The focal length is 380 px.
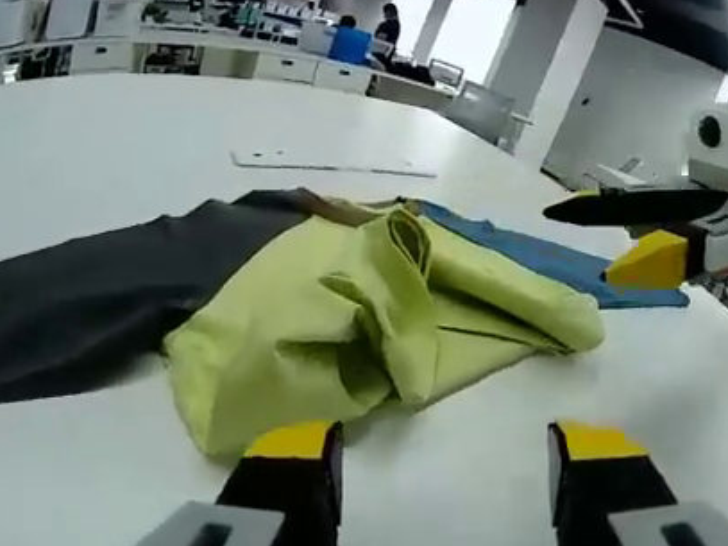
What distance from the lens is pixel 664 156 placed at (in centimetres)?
331.6

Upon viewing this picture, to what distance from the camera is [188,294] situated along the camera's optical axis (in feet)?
0.688

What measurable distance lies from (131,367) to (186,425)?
0.045 m

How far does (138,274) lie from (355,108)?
728 millimetres

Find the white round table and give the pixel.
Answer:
(67, 142)

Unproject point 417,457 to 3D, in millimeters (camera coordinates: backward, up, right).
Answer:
(-161, -86, 22)

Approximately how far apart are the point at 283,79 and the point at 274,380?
2.325 m

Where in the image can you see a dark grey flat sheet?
[22,314]

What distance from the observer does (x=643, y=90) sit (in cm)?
338.7

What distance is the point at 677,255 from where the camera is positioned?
0.437 feet

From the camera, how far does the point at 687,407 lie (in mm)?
220

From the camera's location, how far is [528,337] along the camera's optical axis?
0.808ft

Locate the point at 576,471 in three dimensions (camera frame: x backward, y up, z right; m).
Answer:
(-0.073, -0.050, 0.050)

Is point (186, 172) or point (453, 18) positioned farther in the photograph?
point (453, 18)

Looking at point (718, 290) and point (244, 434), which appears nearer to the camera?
point (244, 434)

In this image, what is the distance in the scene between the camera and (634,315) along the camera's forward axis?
13.33 inches

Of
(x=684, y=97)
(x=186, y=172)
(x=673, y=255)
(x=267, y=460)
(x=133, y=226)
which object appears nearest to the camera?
(x=267, y=460)

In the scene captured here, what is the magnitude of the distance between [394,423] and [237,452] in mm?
77

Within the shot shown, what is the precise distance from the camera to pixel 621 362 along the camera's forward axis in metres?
0.259
